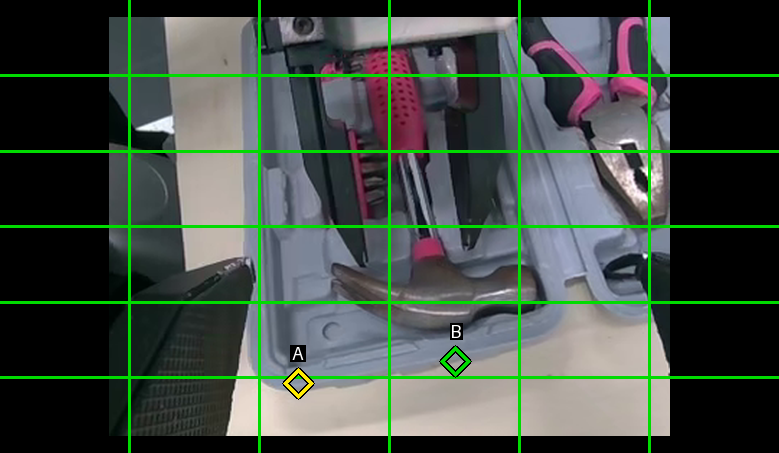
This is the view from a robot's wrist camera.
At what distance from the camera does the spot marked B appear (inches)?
8.9 inches.
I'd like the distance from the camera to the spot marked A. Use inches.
8.4 inches.
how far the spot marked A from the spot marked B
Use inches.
2.4 inches.
